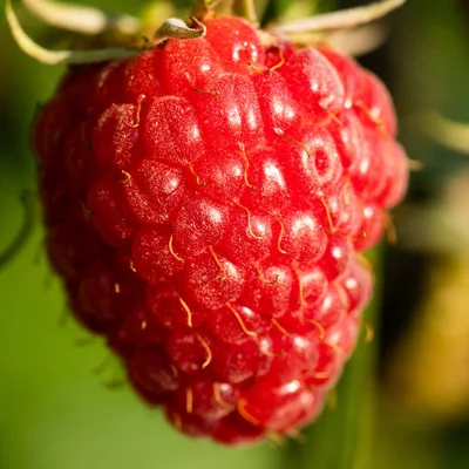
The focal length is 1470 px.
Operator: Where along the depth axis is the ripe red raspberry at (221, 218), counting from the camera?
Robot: 3.0 inches
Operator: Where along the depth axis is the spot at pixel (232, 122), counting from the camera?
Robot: 2.9 inches
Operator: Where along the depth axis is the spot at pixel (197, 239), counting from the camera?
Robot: 3.0 inches
